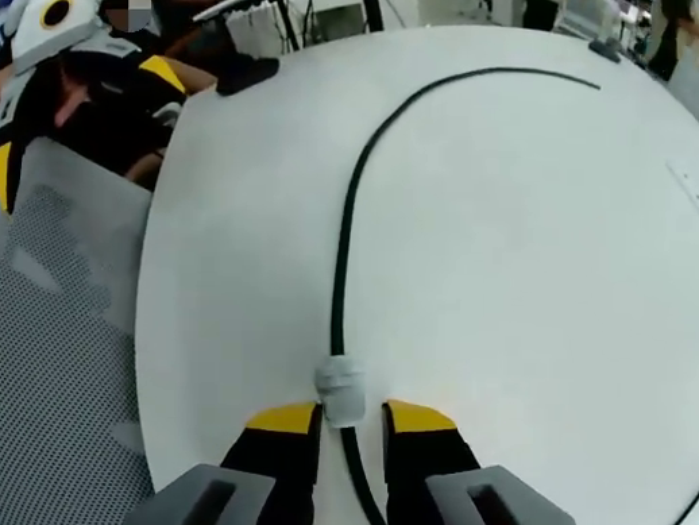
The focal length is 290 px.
distance camera the surface at 150,269
Reply in plain English.
Answer: The z-distance from the camera to the surface at 150,269 is 7.7 in.
For the surface at 462,89 and the surface at 563,416, whose distance to the camera is larger? Reply in plain English.
Answer: Between the surface at 462,89 and the surface at 563,416, the greater distance from the camera belongs to the surface at 462,89.
9 in: is the surface at 394,379 farther than that from the camera?
Answer: no
